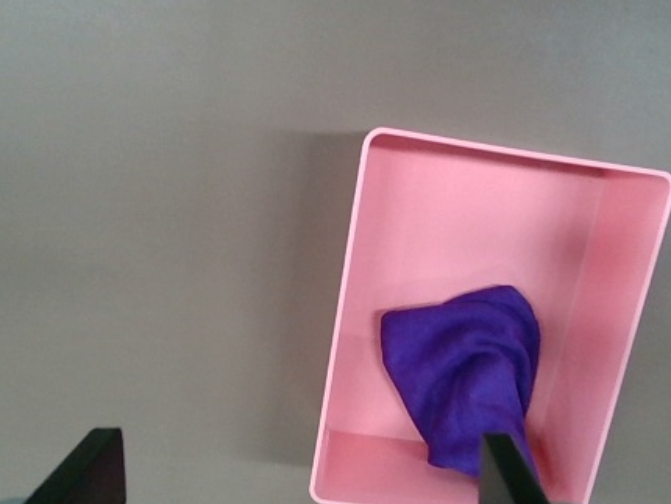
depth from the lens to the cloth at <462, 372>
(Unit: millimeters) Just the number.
571
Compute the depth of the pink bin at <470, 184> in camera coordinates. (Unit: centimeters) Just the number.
54.9
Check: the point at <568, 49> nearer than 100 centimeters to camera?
yes
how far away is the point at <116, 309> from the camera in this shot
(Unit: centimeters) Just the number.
58.1
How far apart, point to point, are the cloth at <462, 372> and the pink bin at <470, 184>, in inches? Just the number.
6.9
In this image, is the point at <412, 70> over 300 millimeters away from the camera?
yes
